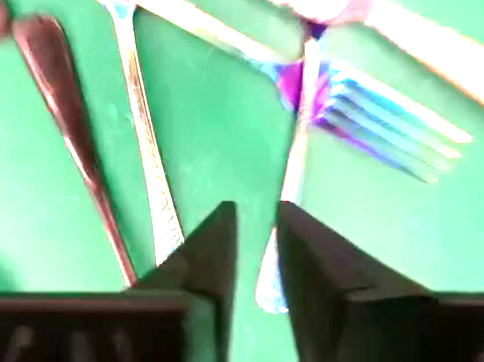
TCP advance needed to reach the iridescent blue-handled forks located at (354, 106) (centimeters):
6.0
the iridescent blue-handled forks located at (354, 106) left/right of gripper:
right
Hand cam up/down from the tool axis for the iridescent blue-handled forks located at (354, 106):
up
